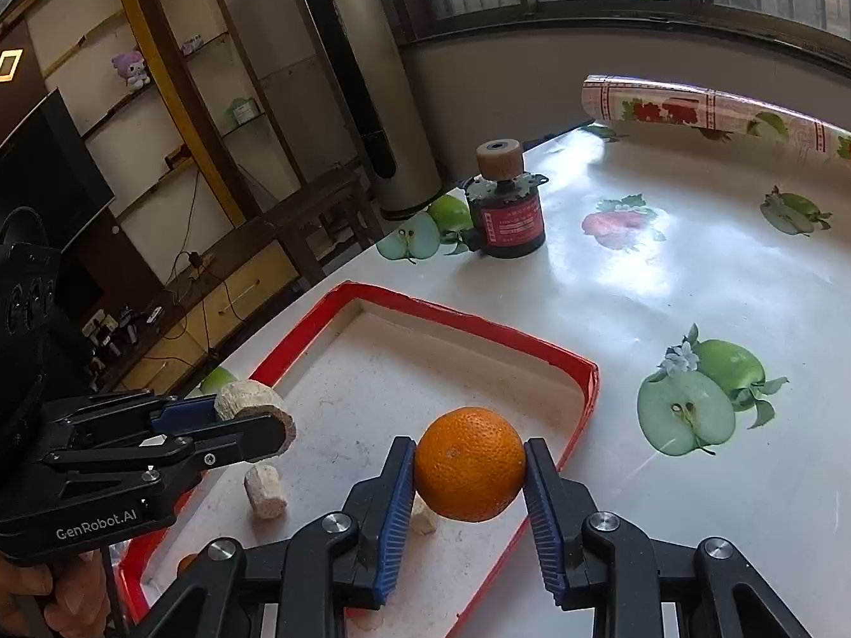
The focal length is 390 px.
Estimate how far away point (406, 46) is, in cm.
152.1
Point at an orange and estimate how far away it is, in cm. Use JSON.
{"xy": [468, 459], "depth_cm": 10.6}
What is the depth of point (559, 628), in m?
0.140
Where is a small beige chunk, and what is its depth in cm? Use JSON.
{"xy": [263, 485], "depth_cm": 19.5}
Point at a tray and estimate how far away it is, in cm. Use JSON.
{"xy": [373, 364], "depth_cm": 26.5}
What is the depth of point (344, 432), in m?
0.235
